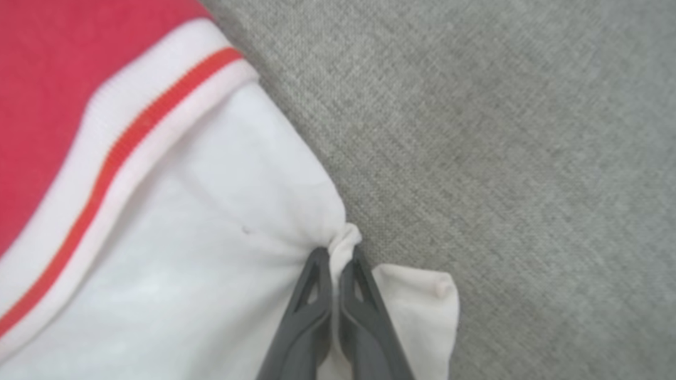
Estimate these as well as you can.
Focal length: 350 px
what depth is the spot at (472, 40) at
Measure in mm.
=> 107 millimetres
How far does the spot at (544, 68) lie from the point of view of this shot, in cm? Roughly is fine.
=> 11 centimetres
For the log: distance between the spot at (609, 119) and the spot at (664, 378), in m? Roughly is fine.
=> 0.08 metres
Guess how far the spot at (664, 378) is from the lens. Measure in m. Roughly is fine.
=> 0.11 metres
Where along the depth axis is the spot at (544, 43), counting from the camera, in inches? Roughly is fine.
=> 4 inches
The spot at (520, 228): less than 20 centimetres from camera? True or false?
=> True
